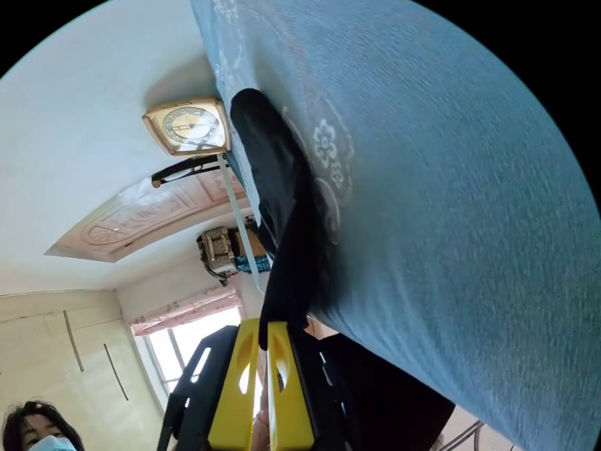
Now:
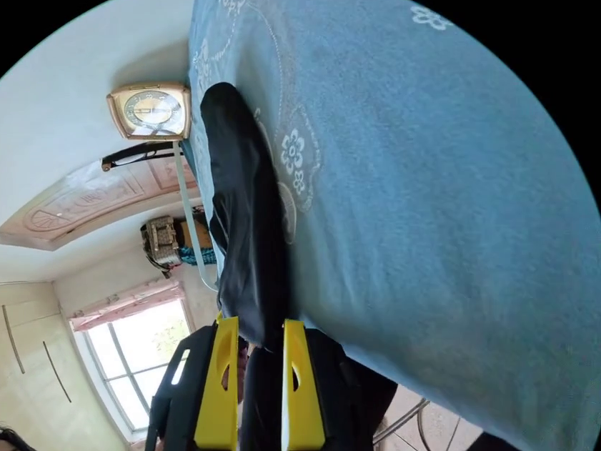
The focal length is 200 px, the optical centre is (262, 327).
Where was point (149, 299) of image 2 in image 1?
[207, 307]
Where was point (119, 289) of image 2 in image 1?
[179, 297]
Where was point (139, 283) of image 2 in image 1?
[198, 291]
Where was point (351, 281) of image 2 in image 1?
[404, 279]
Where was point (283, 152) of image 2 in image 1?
[316, 146]
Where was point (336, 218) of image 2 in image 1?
[380, 206]
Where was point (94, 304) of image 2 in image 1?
[155, 310]
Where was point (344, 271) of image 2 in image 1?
[395, 268]
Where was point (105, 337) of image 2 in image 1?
[165, 342]
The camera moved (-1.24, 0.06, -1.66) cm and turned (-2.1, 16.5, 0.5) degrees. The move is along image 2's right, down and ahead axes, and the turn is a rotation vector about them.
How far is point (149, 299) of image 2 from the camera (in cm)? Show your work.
Same point in image 1: (207, 307)
Lens distortion: too large to triangulate
Estimated depth ≈ 324.1 cm
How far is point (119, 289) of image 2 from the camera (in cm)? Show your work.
Same point in image 1: (179, 297)
Lens distortion: too large to triangulate
Estimated depth ≈ 302.6 cm
